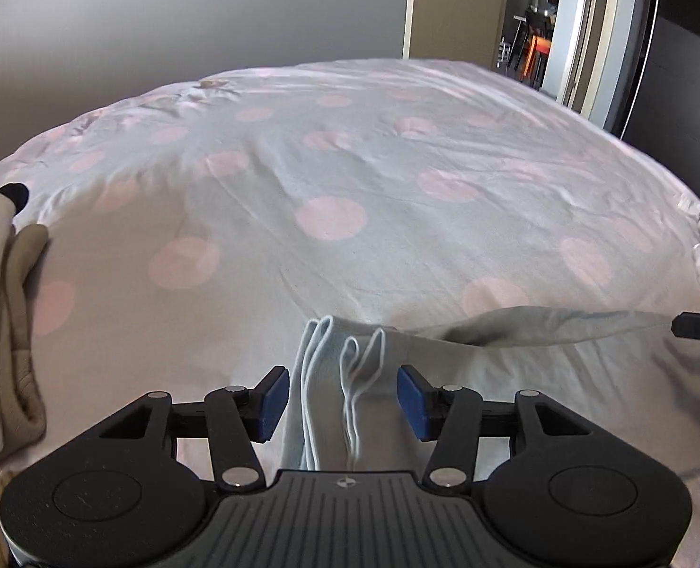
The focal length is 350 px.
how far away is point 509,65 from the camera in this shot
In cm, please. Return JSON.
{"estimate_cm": 324.4}
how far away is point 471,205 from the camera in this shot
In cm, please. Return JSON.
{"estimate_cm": 38.6}
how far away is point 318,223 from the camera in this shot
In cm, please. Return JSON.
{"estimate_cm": 34.8}
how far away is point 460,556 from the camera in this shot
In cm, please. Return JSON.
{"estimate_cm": 4.1}
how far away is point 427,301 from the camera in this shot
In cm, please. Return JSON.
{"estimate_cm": 28.8}
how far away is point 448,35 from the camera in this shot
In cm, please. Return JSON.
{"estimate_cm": 154.5}
